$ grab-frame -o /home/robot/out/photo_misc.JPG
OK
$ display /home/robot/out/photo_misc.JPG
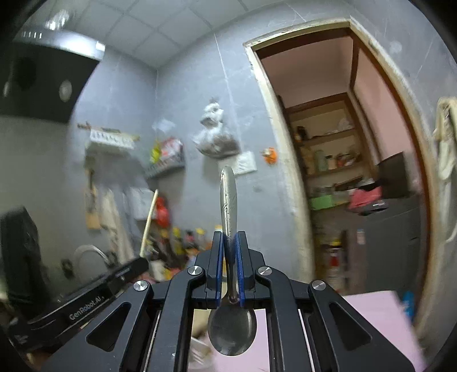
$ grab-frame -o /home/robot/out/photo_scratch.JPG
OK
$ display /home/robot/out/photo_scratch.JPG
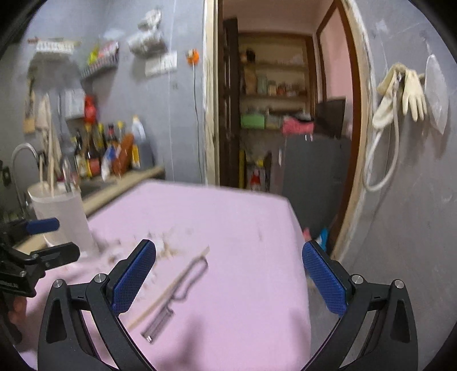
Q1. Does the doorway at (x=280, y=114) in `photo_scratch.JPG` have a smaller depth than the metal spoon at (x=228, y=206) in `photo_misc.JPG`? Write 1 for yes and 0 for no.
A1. 0

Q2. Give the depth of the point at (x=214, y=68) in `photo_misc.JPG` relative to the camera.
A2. 0.877 m

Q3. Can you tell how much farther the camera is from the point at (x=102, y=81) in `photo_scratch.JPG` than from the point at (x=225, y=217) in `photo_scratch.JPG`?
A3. 0.311 m

